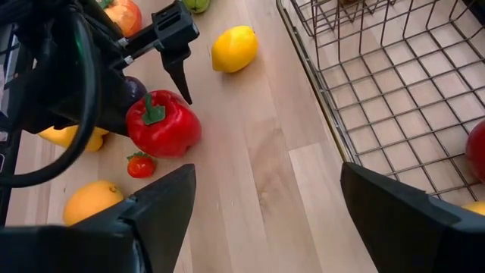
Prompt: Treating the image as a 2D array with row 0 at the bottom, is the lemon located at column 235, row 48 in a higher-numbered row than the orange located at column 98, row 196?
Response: yes

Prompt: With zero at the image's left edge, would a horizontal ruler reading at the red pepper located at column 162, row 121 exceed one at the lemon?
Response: no

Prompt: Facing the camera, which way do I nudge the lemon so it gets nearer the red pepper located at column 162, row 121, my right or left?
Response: right

